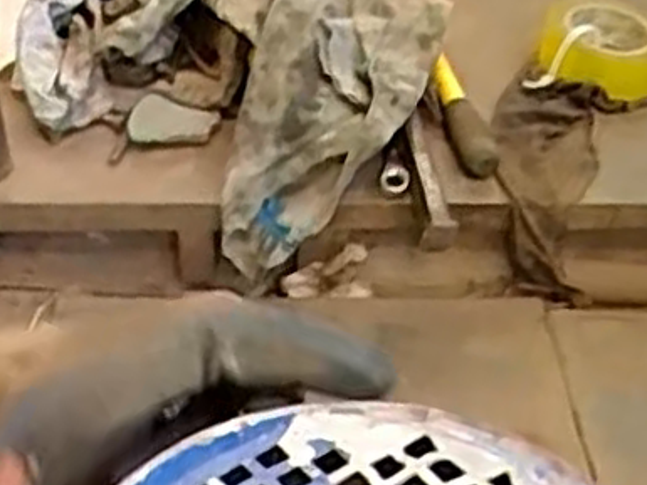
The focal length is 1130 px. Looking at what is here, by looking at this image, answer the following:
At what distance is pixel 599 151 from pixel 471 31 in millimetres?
189

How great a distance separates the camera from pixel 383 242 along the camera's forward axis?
0.942m

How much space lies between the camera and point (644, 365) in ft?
2.922

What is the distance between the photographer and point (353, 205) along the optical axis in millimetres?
907

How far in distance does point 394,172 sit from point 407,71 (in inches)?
3.40

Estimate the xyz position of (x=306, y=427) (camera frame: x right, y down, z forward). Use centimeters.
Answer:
(-0.4, 4.6, 27.9)

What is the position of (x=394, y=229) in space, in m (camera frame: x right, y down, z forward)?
(0.058, -0.011, 0.938)

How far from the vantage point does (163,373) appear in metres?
0.323

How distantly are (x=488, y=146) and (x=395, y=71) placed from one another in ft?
0.317

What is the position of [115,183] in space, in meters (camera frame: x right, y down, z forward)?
(-0.166, -0.046, 0.931)

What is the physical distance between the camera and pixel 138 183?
3.038 ft

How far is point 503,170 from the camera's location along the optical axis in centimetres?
93.3

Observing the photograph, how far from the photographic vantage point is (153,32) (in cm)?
98.4

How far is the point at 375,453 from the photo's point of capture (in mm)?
270
